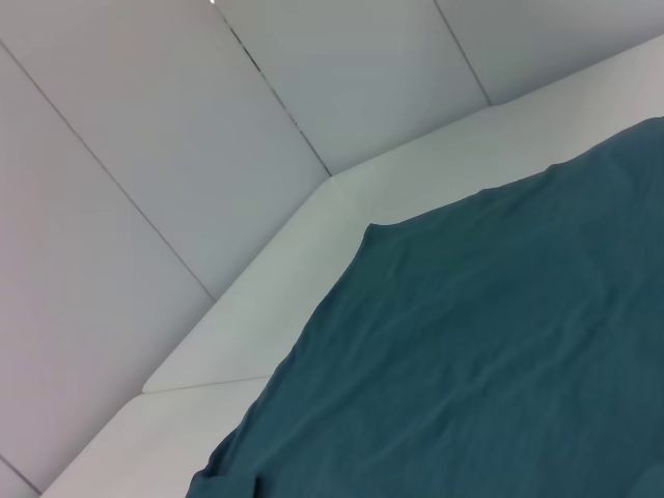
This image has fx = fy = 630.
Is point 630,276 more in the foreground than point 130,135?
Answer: yes
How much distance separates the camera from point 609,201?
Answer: approx. 0.557 m
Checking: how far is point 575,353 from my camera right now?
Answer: approx. 0.428 m
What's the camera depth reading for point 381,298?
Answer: approx. 0.677 m
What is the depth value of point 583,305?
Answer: approx. 0.464 m
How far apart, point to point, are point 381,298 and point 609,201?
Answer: approx. 0.245 m
